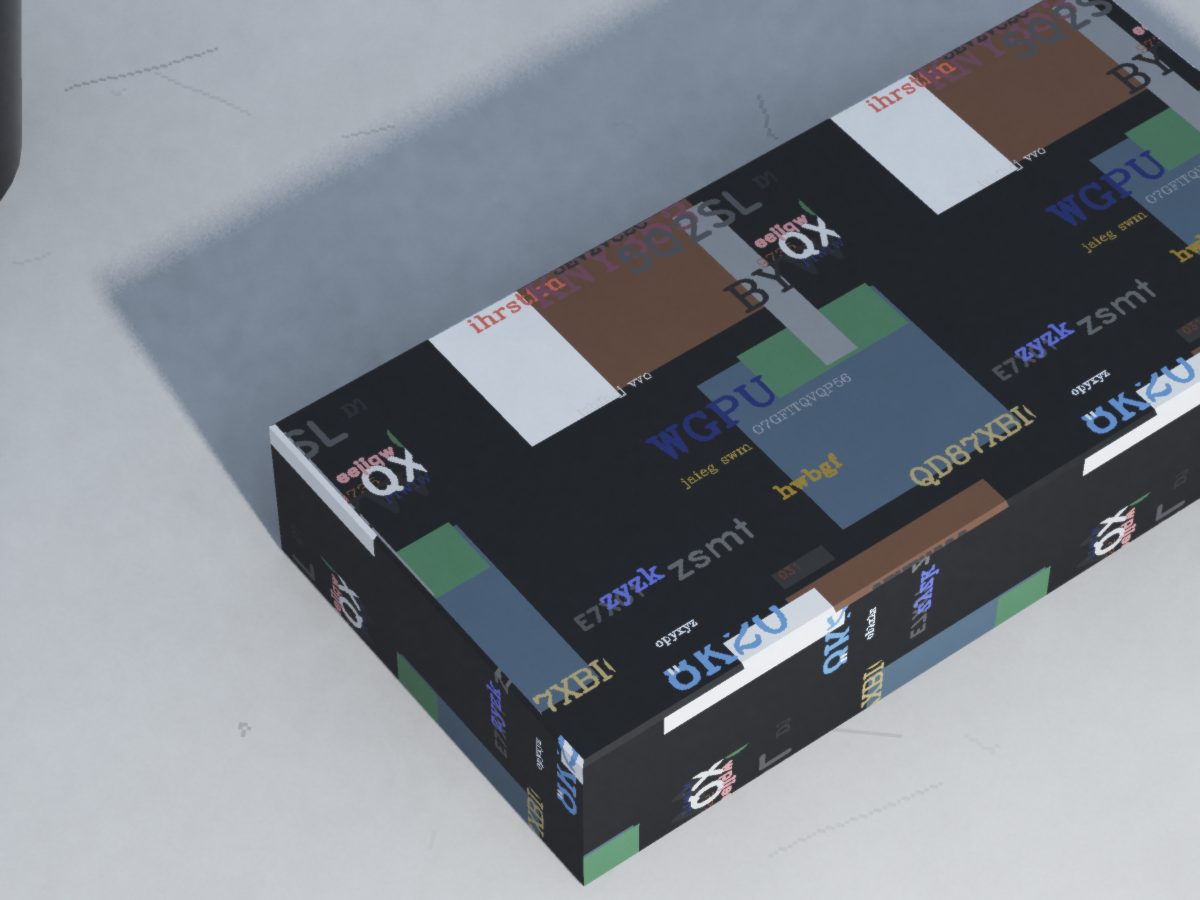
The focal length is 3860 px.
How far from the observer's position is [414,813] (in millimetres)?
637

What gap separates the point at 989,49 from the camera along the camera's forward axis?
703 millimetres

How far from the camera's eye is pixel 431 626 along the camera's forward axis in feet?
2.058

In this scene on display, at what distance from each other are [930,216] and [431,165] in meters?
0.107

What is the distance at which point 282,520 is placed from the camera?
66.4 cm

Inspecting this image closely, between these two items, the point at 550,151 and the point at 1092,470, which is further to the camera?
the point at 550,151

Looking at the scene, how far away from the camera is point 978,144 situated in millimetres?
688

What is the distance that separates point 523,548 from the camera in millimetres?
629

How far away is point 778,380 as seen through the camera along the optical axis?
0.652 m

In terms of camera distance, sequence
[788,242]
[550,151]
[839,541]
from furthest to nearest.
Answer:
[550,151] > [788,242] > [839,541]

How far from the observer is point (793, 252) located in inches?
26.41

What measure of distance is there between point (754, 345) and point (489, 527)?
2.35 inches

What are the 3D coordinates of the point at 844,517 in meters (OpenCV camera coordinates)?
(0.040, 0.011, 0.633)

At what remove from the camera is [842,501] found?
0.635 m

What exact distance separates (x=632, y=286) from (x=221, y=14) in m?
0.136

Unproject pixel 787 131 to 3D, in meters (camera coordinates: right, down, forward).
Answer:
(0.036, -0.061, 0.739)

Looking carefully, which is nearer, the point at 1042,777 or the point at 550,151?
the point at 1042,777

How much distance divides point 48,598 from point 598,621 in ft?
0.348

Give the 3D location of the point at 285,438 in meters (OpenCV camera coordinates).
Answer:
(-0.053, -0.002, 0.644)

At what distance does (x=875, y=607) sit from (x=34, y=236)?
0.189 meters

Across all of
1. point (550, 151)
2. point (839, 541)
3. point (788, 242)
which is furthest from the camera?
point (550, 151)

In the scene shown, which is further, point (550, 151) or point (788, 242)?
point (550, 151)
